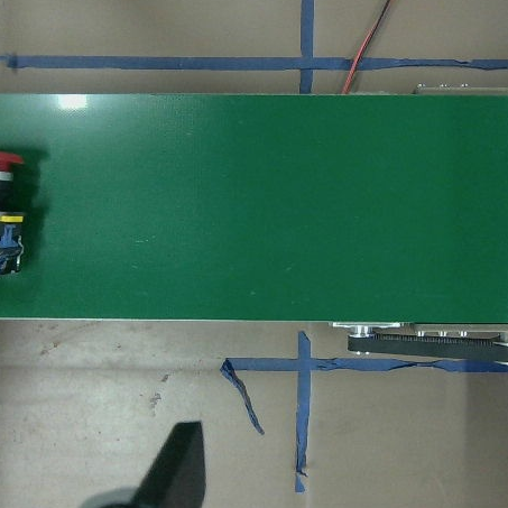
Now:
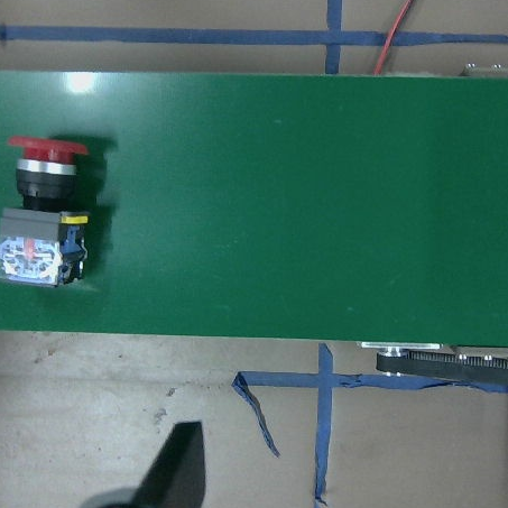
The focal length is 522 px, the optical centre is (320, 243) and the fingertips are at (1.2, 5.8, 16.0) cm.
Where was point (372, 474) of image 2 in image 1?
[348, 449]
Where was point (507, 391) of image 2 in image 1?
[466, 371]
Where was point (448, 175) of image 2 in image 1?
[400, 177]
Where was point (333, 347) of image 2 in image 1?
[310, 334]
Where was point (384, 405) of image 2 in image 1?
[357, 385]
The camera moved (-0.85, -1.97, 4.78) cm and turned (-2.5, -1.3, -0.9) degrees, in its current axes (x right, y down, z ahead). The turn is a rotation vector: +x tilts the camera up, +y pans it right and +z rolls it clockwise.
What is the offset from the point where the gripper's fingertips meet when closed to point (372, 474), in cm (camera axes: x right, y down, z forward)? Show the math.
In image 1: (348, 449)
Lens distortion: small
Corrected for the turn = (348, 449) rotated by (2.5, 1.3, 0.9) degrees = (356, 424)
Parallax in y = 424 − 474 = -50 px
Pixels from centre = 424 − 243 = 181 px
Depth = (focal length × move down − pixels from centre × move ahead) / parallax = (522 × (-1.97) − 181 × 4.78) / (-50) = (-1028.34 − 865.18) / (-50) = -1893.52 / (-50) = 37.9 cm
Right of the camera = (x − centre x) × depth / focal length = (372 − 320) × 37.9 / 522 = 3.8 cm
Down from the camera = (y − centre y) × depth / focal length = (474 − 243) × 37.9 / 522 = 16.8 cm
Offset = (right, down, depth) − fingertips = (3.8, 16.8, 37.9) − (1.2, 5.8, 16.0) = (2.6, 11.0, 21.9) cm
Would the fingertips close on that exact spot? no
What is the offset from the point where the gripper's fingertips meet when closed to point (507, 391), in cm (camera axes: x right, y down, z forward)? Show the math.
In image 1: (466, 371)
Lens distortion: small
Corrected for the turn = (466, 371) rotated by (2.5, 1.3, 0.9) degrees = (476, 350)
Parallax in y = 350 − 391 = -41 px
Pixels from centre = 350 − 243 = 107 px
Depth = (focal length × move down − pixels from centre × move ahead) / parallax = (522 × (-1.97) − 107 × 4.78) / (-41) = (-1028.34 − 511.46) / (-41) = -1539.8 / (-41) = 37.6 cm
Right of the camera = (x − centre x) × depth / focal length = (507 − 320) × 37.6 / 522 = 13.5 cm
Down from the camera = (y − centre y) × depth / focal length = (391 − 243) × 37.6 / 522 = 10.7 cm
Offset = (right, down, depth) − fingertips = (13.5, 10.7, 37.6) − (1.2, 5.8, 16.0) = (12.3, 4.9, 21.6) cm
Would the fingertips close on that exact spot? no
